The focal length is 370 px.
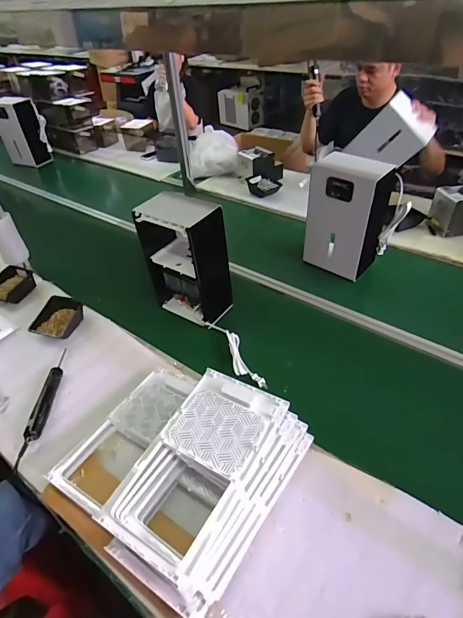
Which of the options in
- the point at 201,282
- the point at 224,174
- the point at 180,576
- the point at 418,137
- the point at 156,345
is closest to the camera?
the point at 180,576

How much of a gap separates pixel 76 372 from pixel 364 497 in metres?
0.767

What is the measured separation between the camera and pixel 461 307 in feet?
4.578

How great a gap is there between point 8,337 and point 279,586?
39.58 inches

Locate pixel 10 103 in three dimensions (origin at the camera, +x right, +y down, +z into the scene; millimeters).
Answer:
(-1266, -1173, 2143)

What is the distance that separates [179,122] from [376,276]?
1093 mm

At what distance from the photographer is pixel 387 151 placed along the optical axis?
4.666 feet

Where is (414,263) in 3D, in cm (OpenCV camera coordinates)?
(67.1, -16.9, 137.7)

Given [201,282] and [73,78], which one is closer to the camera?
[201,282]

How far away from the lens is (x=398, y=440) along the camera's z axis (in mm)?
1270

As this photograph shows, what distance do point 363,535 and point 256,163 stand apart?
1.526 metres

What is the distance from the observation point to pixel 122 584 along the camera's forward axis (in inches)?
26.06

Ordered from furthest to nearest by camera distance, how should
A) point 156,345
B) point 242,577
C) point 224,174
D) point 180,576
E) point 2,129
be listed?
1. point 2,129
2. point 224,174
3. point 156,345
4. point 242,577
5. point 180,576

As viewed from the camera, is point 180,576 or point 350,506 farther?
point 350,506

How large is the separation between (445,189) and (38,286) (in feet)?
4.875

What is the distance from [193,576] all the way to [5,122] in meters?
2.545

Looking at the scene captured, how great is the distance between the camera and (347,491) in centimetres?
74.7

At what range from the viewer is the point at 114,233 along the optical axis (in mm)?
1737

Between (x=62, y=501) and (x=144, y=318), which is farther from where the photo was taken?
(x=144, y=318)

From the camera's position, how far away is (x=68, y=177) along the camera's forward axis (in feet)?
8.223

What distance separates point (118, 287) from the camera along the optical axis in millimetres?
1357

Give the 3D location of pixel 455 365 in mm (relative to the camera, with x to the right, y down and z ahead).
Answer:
(614, 156, 1028)

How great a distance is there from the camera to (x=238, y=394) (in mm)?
760
